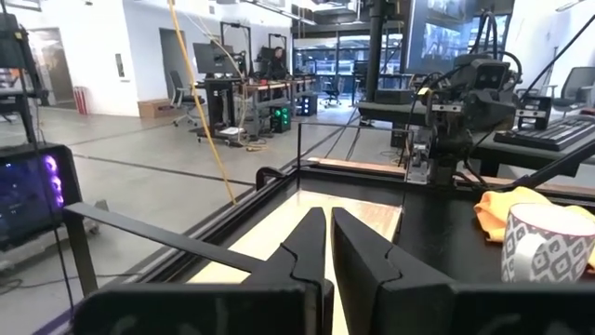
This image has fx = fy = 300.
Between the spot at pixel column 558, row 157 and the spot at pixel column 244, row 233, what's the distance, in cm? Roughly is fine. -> approximately 74 cm
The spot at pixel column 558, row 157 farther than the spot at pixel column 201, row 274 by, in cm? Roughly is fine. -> approximately 32 cm
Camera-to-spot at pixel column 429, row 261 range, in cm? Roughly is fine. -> approximately 44 cm
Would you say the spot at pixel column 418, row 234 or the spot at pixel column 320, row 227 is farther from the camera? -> the spot at pixel column 418, row 234
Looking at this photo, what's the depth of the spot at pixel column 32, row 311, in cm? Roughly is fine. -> approximately 137 cm
